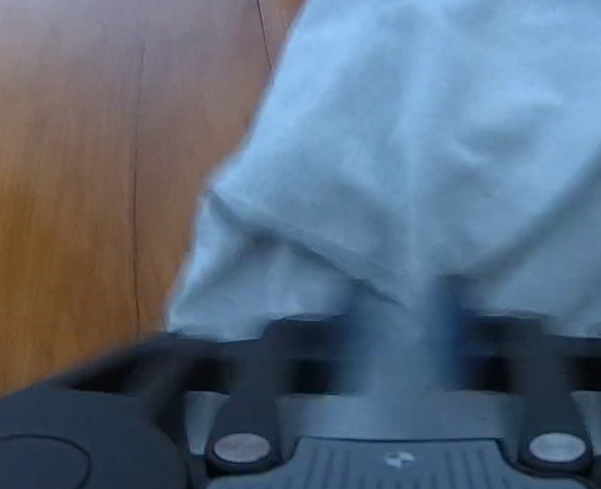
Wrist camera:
Seen from the camera, the spot at x=65, y=245 lies at a depth of 203 millimetres.
The picture puts the spot at x=47, y=73 at a depth of 265 millimetres.
Taking depth into account, the spot at x=530, y=402 and the spot at x=148, y=160 are 185 millimetres apart.
Between the spot at x=49, y=330 and the spot at x=530, y=402, the one more in the foreground is the spot at x=530, y=402.
From where the picture was taken, the spot at x=19, y=103 is about 256 millimetres away.
